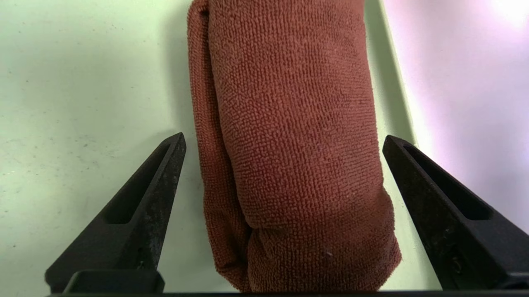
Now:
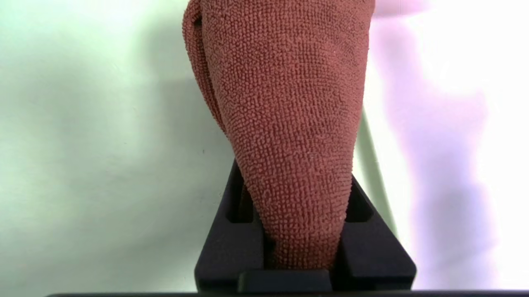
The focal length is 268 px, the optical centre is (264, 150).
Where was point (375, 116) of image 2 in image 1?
[411, 89]
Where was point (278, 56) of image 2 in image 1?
moved
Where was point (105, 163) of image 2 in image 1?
[73, 144]
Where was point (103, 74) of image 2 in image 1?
[68, 31]
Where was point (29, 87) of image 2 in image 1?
out of view
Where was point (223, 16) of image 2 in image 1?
moved
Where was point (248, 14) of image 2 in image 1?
moved
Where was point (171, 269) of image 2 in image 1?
hidden
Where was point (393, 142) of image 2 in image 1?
[432, 121]
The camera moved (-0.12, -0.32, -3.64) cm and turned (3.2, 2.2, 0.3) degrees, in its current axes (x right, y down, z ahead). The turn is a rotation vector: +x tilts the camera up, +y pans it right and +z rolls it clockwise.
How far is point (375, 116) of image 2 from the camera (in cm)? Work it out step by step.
Same point in image 1: (411, 89)
Lens distortion: small
Without the rotation = (411, 89) rotated by (-3.2, -2.2, -0.3) degrees = (396, 105)
Shift in x = 396 - 375 = 21 px
Pixels from centre = 396 - 264 = 132 px
Depth = (focal length * move right - pixels from centre * move ahead) / shift = (268 * (-0.12) - 132 * (-3.64)) / 21 = (-32.16 - (-480.48)) / 21 = 448.32 / 21 = 21.3 cm
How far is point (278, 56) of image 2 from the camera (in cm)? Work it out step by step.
Same point in image 1: it moved, so can't triangulate
Depth by eye ≈ 7.2 cm
